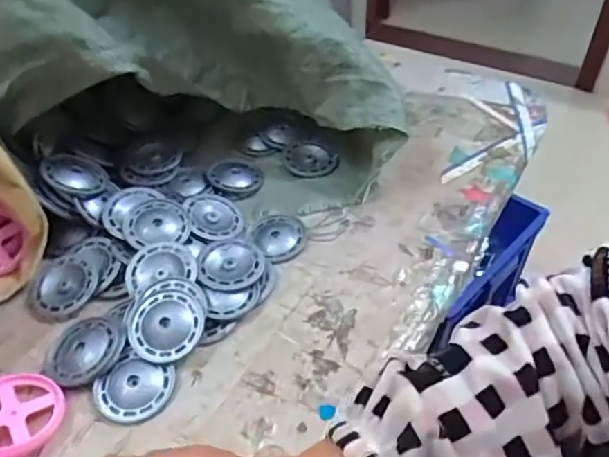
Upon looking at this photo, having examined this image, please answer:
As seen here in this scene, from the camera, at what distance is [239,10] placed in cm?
52.4

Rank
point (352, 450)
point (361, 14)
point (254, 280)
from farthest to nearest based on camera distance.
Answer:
1. point (361, 14)
2. point (254, 280)
3. point (352, 450)

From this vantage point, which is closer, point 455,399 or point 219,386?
point 455,399

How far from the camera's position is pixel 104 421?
0.40 metres

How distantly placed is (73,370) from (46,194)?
175mm

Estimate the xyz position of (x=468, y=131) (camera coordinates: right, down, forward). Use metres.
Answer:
(0.189, -0.112, 0.630)

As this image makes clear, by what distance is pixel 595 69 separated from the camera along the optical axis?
88.45 inches

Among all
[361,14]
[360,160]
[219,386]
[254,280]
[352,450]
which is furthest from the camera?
[361,14]

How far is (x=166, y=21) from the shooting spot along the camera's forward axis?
0.55m

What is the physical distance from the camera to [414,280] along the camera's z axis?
47.3 centimetres

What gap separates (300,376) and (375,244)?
150mm

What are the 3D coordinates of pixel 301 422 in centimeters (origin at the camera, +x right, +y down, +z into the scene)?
(-0.2, 13.6, 38.6)

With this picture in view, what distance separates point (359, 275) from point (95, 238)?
24.2 cm

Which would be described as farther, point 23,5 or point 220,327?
point 23,5

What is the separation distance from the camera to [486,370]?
287 millimetres

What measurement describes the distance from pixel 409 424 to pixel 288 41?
1.279ft

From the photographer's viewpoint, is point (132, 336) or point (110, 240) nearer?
point (132, 336)

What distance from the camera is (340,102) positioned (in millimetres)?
533

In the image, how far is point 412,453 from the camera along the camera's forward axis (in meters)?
0.25

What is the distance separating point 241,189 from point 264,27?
158 mm

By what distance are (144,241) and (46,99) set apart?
0.502 feet

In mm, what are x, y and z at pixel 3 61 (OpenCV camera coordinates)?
(-293, -163, 539)

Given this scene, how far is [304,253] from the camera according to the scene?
1.643 ft
